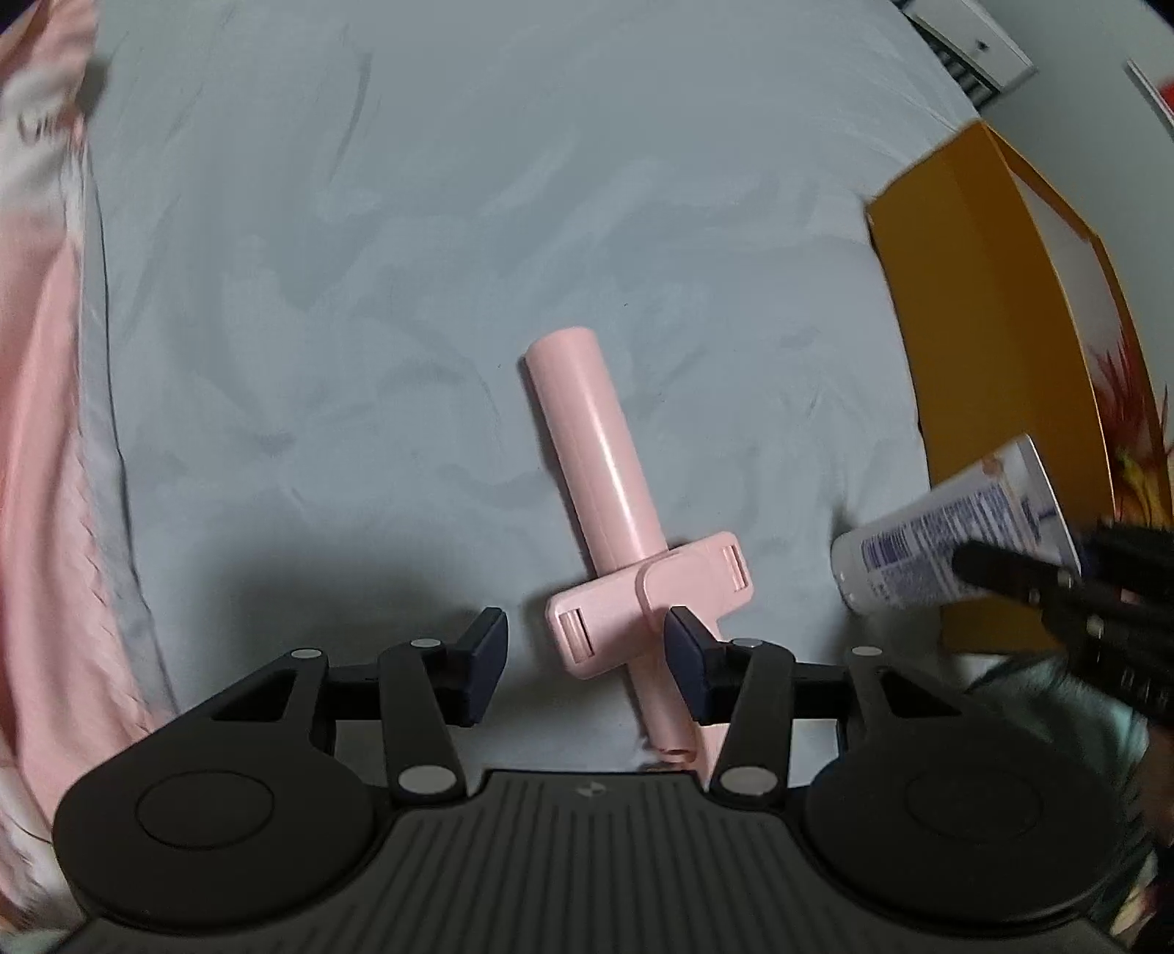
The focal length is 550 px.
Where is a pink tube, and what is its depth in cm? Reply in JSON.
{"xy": [572, 382], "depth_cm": 17.2}
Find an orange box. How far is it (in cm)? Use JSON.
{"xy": [1004, 289], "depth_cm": 21.0}
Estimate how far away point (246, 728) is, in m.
0.061
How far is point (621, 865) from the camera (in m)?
0.046
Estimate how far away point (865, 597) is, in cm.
21.5
